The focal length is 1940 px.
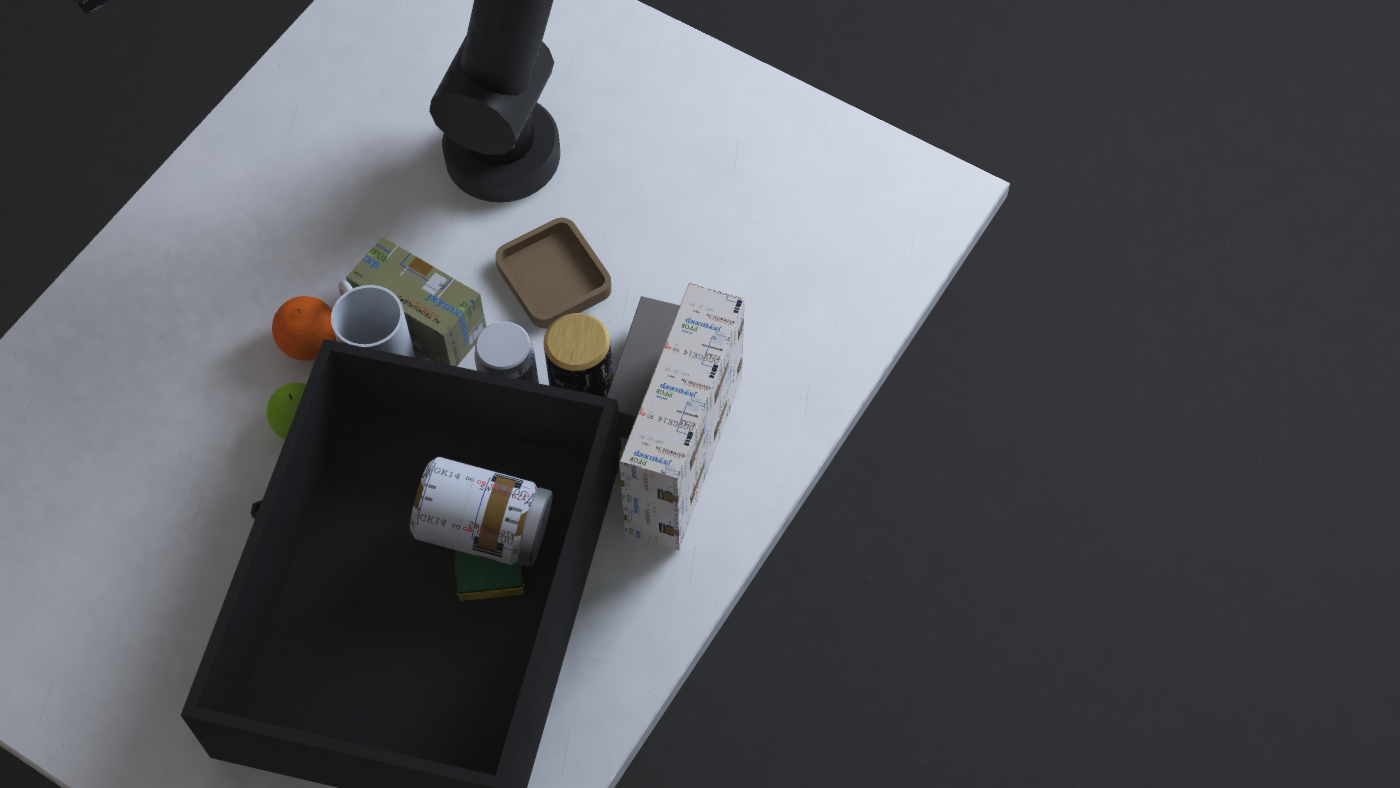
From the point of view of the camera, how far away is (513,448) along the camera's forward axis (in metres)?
1.996

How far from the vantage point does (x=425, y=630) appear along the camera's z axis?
190.0cm

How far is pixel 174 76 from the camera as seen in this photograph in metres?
3.370

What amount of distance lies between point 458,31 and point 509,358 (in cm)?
51.9

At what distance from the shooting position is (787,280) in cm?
209.7

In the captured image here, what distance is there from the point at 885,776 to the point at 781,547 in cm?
38.3

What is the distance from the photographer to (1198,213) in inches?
127.13

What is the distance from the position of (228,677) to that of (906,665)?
1280mm

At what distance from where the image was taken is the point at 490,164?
2128mm

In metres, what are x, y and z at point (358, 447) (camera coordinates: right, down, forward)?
(-0.351, 0.055, 1.997)

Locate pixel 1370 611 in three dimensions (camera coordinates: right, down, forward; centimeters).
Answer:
(99.5, 32.3, 288.7)

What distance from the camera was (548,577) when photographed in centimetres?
192.7

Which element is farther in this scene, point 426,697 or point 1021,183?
point 1021,183

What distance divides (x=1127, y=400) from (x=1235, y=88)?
0.662 m

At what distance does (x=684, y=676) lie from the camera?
1894 millimetres

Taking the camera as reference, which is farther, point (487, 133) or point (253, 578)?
point (487, 133)

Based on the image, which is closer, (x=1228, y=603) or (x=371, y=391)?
(x=371, y=391)
